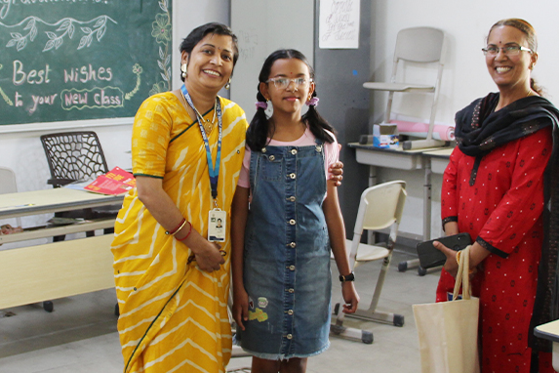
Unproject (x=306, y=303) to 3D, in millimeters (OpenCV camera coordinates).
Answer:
(82, 351, 2218)

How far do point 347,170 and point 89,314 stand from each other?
7.99 ft

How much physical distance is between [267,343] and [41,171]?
3525mm

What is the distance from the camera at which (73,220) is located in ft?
13.1

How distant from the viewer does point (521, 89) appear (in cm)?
226

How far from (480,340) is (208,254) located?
0.89 meters

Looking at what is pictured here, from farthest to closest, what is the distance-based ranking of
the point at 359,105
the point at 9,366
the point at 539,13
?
the point at 359,105, the point at 539,13, the point at 9,366

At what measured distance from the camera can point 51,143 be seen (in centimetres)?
514

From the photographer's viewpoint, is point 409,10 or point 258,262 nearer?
point 258,262

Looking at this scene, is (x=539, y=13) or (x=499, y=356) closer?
(x=499, y=356)

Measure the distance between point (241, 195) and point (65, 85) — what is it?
137 inches

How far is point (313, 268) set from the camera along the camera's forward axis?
2224 mm

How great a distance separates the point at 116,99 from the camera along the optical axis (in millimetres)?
5661

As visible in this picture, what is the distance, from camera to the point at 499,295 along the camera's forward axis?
2238mm

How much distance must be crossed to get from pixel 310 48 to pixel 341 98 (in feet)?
1.54

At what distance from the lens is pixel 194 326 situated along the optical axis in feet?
7.39

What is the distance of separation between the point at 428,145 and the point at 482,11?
1036 millimetres

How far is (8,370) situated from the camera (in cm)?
343

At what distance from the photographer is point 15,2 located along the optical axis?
502 cm

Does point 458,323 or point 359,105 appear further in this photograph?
point 359,105

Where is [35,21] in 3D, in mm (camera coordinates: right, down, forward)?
(-1701, -1147, 5133)

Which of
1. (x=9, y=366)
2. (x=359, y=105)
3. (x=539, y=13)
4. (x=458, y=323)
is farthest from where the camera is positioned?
(x=359, y=105)

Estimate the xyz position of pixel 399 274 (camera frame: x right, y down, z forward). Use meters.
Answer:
(0.83, 0.61, 5.11)
